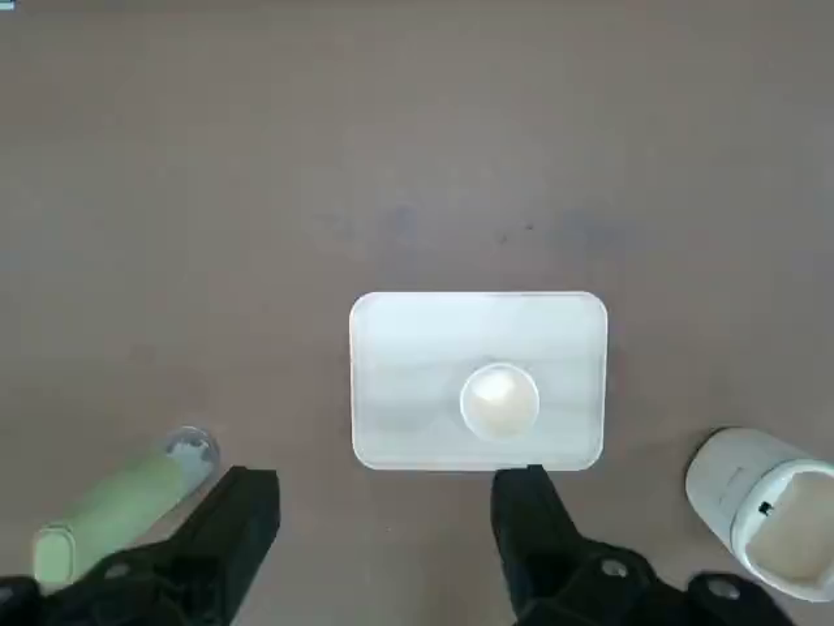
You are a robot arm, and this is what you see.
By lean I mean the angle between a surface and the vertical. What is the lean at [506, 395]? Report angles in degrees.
Roughly 89 deg
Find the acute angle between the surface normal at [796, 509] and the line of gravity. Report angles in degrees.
Roughly 11 deg
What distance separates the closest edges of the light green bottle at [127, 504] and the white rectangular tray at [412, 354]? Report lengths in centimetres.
Roughly 18 centimetres
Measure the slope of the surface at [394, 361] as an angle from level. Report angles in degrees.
Roughly 0 deg
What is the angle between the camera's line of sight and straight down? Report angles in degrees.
Roughly 6 deg
